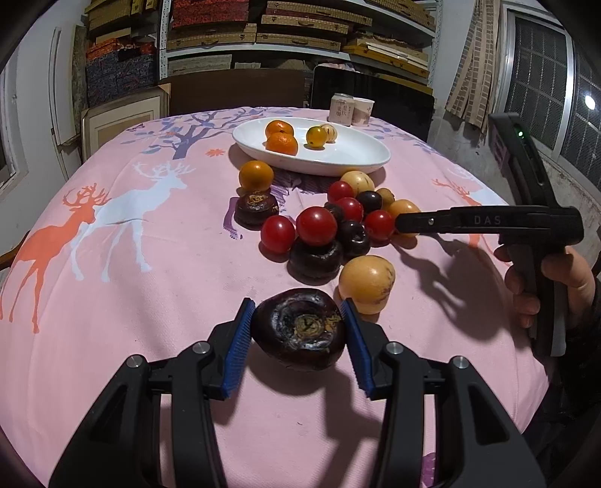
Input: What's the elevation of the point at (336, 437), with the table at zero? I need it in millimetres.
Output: Its height is 0 millimetres.
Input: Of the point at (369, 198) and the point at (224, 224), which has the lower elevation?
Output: It's the point at (224, 224).
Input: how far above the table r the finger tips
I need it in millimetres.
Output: I'd estimate 20 millimetres.
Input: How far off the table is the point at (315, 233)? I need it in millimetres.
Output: It's 34 millimetres up.
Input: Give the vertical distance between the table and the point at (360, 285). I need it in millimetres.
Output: Its height is 28 millimetres.
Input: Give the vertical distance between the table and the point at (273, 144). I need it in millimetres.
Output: It's 35 millimetres up.
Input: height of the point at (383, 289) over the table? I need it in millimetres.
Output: Its height is 29 millimetres.
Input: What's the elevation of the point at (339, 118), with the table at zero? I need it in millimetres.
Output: Its height is 22 millimetres.
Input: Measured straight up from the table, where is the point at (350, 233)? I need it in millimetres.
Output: It's 23 millimetres up.
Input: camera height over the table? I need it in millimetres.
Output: The camera is at 134 millimetres.
